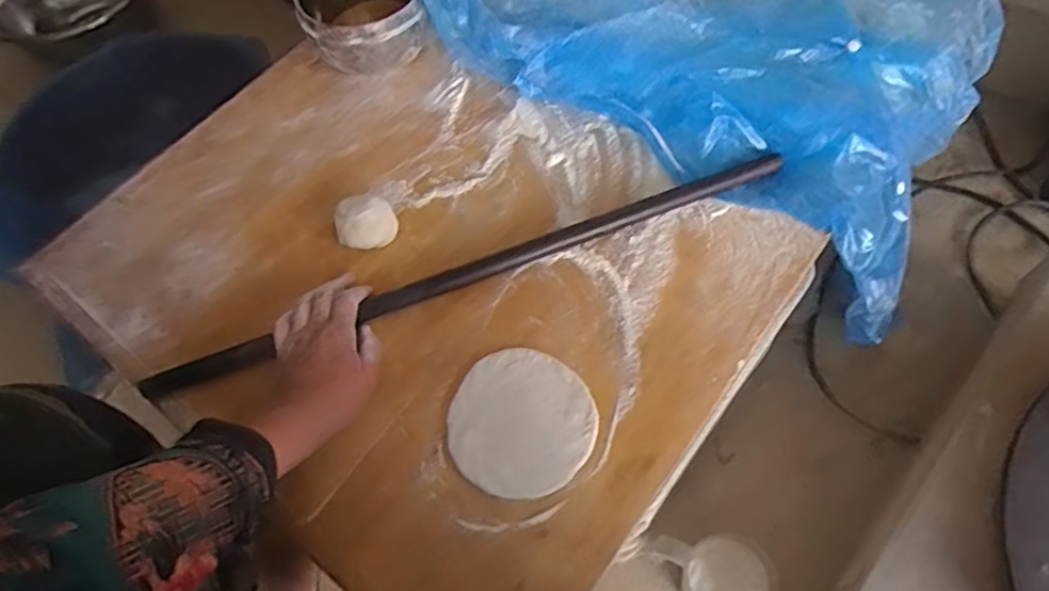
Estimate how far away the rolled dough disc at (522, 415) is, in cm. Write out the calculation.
Endpoints: (446, 421), (600, 421)
Real size ≈ 13.6 cm
Size in the image = 600 - 446 = 154 px
Focal length ≈ 660 px
Depth = focal length * real size / size in the image = 660 * 13.6 / 154 = 58.3 cm
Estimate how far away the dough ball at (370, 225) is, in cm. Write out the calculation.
Endpoints: (333, 222), (398, 222)
Real size ≈ 6.9 cm
Size in the image = 398 - 333 = 65 px
Depth = focal length * real size / size in the image = 660 * 6.9 / 65 = 70.1 cm
